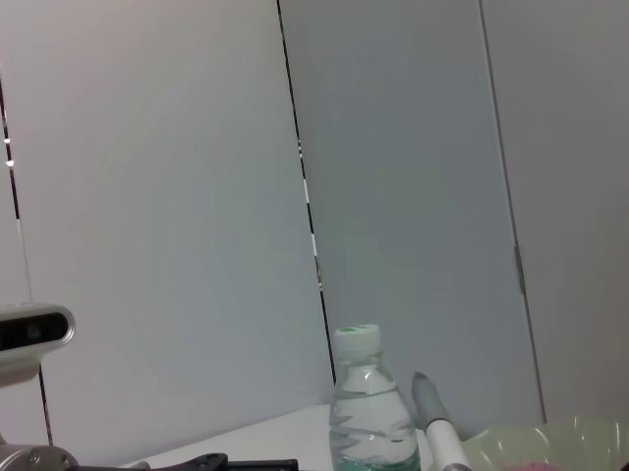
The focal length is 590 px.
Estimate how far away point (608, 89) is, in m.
0.470
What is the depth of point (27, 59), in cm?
73.8
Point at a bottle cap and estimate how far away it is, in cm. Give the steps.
Location: (355, 342)
Edge pixels: (335, 344), (379, 338)
Size in pixels = √((379 - 335)² + (344 - 338)²) = 44 px
Physical size ≈ 3.0 cm
Distance = focal length × physical size / size in pixels = 590 × 3.0 / 44 = 40.2 cm
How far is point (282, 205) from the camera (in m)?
0.882
